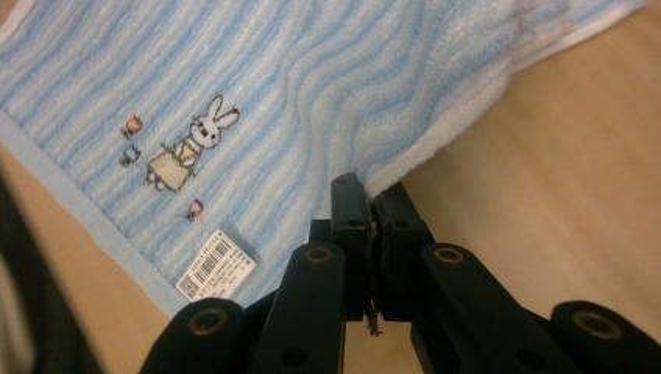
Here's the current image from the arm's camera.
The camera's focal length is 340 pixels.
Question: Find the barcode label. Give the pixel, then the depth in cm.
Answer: (x=215, y=264), 17.6 centimetres

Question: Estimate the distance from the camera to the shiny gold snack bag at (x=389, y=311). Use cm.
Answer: I don't see the shiny gold snack bag anywhere in the frame.

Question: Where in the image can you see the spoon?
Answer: This image doesn't seem to have a spoon in it.

